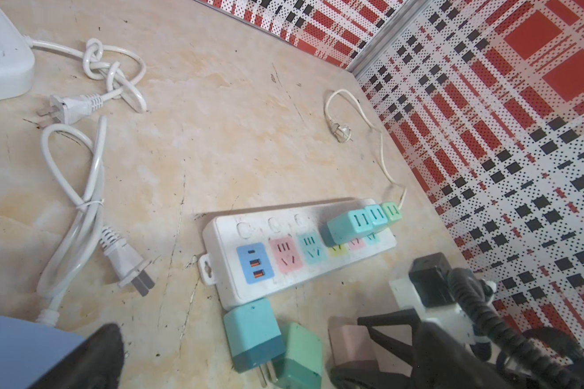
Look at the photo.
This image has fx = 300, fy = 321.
Which way is the green plug near column 299, row 368 from the hand, and how far along each of the hand's axes?
I'd say 0.028 m to the right, 0.168 m down and 0.094 m forward.

Quick one: lateral offset from the jaws to the white power strip near column 272, row 250?
0.006 m to the right.

Going 0.1 m along the direction the fingers point: short of the white power strip near column 272, row 250 still? Write 1 for yes and 0 for no.
1

Tell me the sideways offset of the teal plug near column 254, row 338 relative to the end effector.
0.010 m to the left to line up with the teal plug near column 254, row 338.

